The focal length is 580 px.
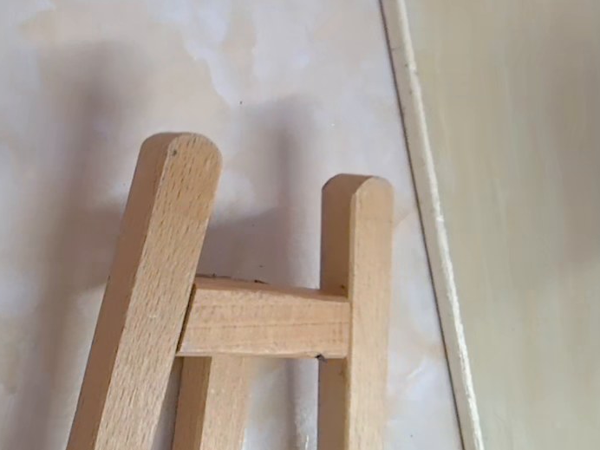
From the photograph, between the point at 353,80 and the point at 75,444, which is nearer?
the point at 75,444

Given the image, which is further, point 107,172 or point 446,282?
point 446,282

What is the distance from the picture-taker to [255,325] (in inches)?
6.48

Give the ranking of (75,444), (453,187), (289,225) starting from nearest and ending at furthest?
(75,444)
(289,225)
(453,187)

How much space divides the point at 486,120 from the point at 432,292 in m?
0.071

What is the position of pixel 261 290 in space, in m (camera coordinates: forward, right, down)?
(0.167, -0.012, 0.017)

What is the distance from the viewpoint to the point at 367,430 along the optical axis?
8.04 inches

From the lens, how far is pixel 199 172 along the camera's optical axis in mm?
147

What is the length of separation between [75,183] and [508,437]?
238mm

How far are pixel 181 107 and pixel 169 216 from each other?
0.164 feet

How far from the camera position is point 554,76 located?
312 millimetres

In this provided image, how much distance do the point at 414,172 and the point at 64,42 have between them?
0.152m

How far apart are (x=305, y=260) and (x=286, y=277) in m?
0.010

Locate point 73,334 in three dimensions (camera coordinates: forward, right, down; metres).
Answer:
(0.158, -0.065, 0.030)

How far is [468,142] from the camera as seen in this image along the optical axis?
27.1cm

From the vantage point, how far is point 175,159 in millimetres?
142

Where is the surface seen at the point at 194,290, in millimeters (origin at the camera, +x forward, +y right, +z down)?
(150, -28, 16)

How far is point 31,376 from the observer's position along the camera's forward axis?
0.150 metres

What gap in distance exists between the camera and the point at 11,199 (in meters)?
0.144

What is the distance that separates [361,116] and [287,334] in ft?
0.309

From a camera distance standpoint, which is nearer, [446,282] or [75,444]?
[75,444]

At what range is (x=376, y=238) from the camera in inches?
7.83

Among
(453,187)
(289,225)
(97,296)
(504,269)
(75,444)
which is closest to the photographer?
(75,444)
